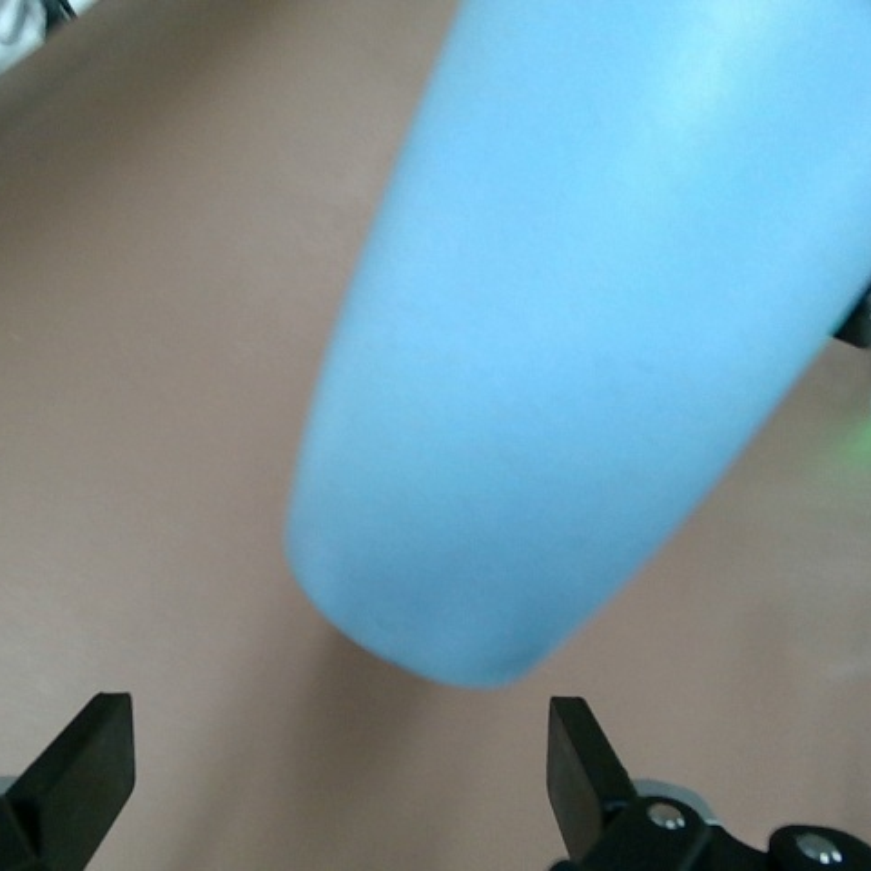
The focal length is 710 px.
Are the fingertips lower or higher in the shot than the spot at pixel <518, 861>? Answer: The fingertips are higher in the shot.
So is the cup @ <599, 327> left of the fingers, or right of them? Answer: Confirmed: right.
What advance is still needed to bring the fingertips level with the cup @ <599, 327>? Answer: Still 0.016 meters.
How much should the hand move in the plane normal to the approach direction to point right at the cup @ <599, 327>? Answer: It's 0.062 meters to the right and 0.090 meters up.
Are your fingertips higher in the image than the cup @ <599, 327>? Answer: No.
